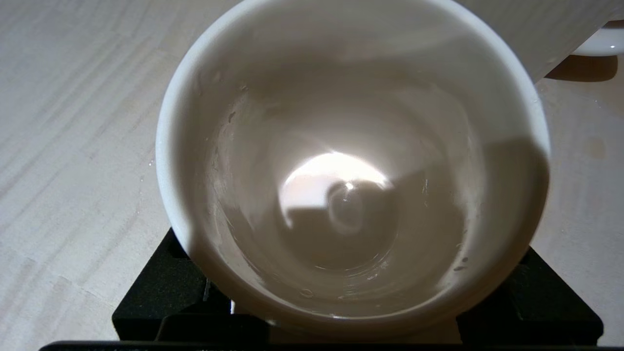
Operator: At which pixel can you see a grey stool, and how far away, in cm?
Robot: no grey stool in view
Operator: Which is the more faraway one, the cup @ (x=351, y=160) or pixel (x=118, y=275)?
Robot: pixel (x=118, y=275)
